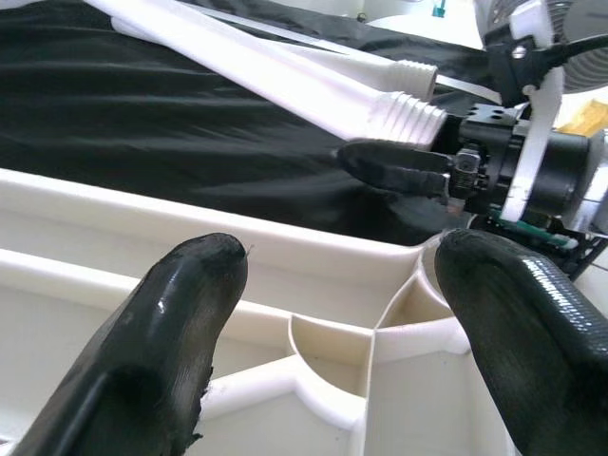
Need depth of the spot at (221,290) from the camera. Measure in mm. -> 83 mm
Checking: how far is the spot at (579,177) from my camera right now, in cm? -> 20.0 cm
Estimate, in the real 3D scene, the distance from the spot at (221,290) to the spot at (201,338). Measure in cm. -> 1.3 cm
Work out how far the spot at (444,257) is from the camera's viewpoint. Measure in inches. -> 3.7 in
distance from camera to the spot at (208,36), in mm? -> 249 mm
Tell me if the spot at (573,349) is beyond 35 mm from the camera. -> yes
